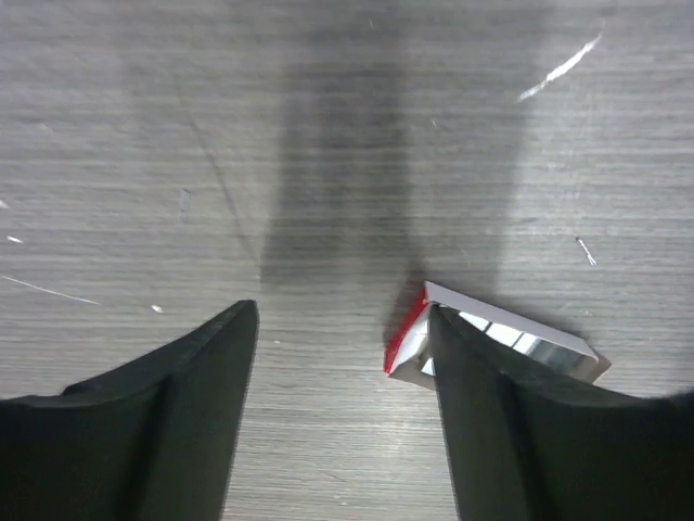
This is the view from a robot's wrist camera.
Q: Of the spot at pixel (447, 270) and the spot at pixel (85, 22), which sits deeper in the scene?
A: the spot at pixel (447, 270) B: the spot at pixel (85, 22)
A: A
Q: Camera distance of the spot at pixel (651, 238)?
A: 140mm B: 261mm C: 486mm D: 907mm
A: A
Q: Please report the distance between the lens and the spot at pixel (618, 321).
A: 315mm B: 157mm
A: B
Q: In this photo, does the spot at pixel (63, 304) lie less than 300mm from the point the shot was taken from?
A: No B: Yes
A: B
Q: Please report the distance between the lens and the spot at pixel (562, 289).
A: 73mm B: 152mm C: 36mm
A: B
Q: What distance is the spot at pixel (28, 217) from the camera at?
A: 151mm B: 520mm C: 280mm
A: A
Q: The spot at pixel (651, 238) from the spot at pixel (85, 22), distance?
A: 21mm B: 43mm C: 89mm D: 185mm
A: D
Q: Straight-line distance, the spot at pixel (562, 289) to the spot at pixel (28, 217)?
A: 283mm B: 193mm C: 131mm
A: B
